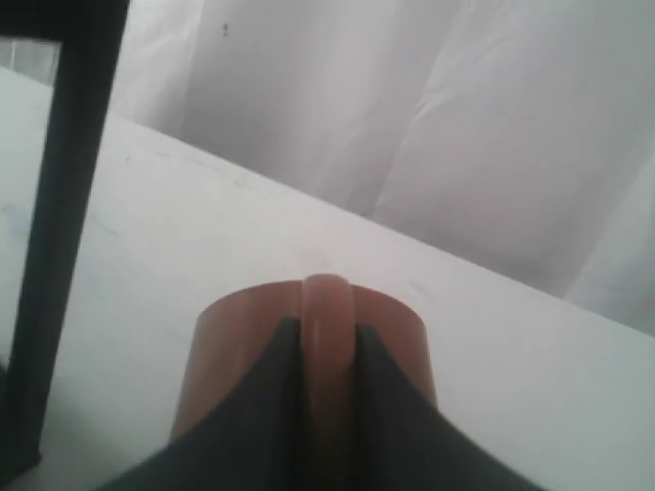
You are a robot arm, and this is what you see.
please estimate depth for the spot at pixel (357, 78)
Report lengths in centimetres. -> Seen from the camera, the spot at pixel (357, 78) lies at a depth of 51.2 centimetres.
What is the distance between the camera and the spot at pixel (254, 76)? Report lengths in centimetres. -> The camera is separated from the spot at pixel (254, 76) by 52.5 centimetres.
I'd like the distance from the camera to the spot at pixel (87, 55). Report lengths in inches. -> The spot at pixel (87, 55) is at a depth of 5.1 inches.
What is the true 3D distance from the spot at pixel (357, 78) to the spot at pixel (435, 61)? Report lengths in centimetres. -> Going straight from the spot at pixel (357, 78) to the spot at pixel (435, 61) covers 7.7 centimetres.
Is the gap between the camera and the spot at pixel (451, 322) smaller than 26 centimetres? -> No.
